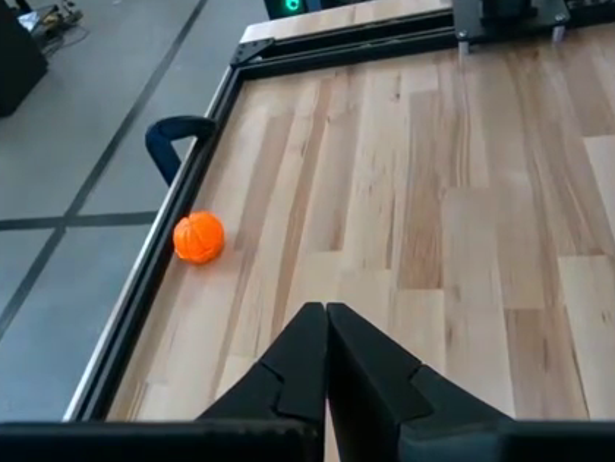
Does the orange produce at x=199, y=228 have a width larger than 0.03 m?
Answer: yes
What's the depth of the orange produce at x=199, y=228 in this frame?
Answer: 46.9 cm
